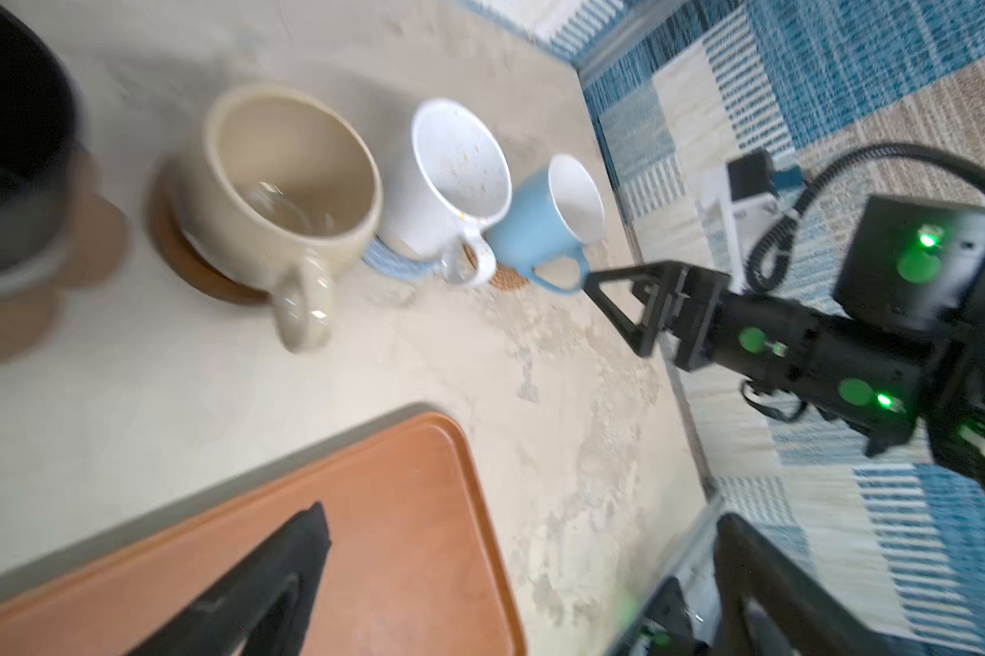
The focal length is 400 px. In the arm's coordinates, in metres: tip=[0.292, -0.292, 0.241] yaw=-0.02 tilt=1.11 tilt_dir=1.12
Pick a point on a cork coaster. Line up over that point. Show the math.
Cork coaster: pixel (190, 266)
Spot straight below the gripper: (283, 537)
Offset right in the picture ~ -0.089 m
Offset up in the picture ~ 0.134 m
Picture right, in the arm's axes = (cos(yaw), sin(yaw)) = (cos(-0.02), sin(-0.02)) = (1.000, -0.020)
Picture up, in the arm's axes = (-sin(yaw), cos(yaw)) = (0.020, 1.000)
Move = offset right * picture right + offset up * picture up = -0.089 * (1.000, -0.020) + 0.134 * (0.020, 1.000) = (-0.086, 0.136) m
Target = tip + move = (0.292, -0.292) + (-0.086, 0.136) = (0.206, -0.156) m
Distance to move = sqrt((-0.086)**2 + 0.136**2) = 0.161 m
Lined up to begin with (within 0.02 m)? 0.161 >= 0.02, so no
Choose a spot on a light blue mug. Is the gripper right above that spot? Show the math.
Light blue mug: pixel (555, 219)
Spot straight below the gripper: (283, 537)
Offset right in the picture ~ 0.134 m
Offset up in the picture ~ 0.227 m
Picture right, in the arm's axes = (cos(yaw), sin(yaw)) = (cos(-0.02), sin(-0.02)) = (1.000, -0.020)
Picture up, in the arm's axes = (-sin(yaw), cos(yaw)) = (0.020, 1.000)
Move = offset right * picture right + offset up * picture up = 0.134 * (1.000, -0.020) + 0.227 * (0.020, 1.000) = (0.139, 0.224) m
Target = tip + move = (0.292, -0.292) + (0.139, 0.224) = (0.431, -0.068) m
Distance to move = sqrt(0.139**2 + 0.224**2) = 0.264 m
Lined up (within 0.02 m)? 0.264 >= 0.02, so no
